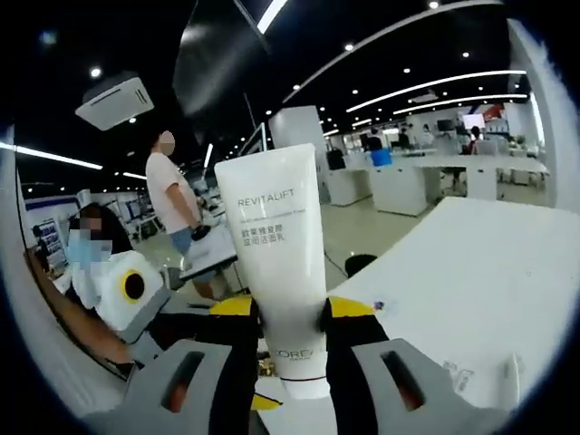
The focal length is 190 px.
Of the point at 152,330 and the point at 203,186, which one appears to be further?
the point at 203,186

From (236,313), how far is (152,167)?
1.385 metres

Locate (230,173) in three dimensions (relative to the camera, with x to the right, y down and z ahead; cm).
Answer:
(-2.7, -1.8, 8.1)

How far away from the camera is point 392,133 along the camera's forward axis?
15.546 ft

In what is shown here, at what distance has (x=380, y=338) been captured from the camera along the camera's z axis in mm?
62

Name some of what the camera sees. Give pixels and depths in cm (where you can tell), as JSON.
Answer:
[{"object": "seated person", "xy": [86, 254]}, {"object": "standing person", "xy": [172, 204], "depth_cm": 112.0}]

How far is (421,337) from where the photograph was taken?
8.94 inches

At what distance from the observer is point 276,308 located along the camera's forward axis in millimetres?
92

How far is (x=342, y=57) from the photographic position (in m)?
2.363

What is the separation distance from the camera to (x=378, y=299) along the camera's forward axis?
370 mm

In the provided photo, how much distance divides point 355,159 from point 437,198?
1707 millimetres

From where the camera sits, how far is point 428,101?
12.128 ft

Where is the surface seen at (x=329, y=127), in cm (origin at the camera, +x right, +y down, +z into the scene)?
(107.6, -244.9, 501.5)

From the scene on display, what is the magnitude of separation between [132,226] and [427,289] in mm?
6040

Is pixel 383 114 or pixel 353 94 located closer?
pixel 353 94

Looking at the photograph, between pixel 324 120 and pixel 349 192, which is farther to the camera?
pixel 324 120

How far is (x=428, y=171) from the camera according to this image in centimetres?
243.0

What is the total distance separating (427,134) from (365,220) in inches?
147.32
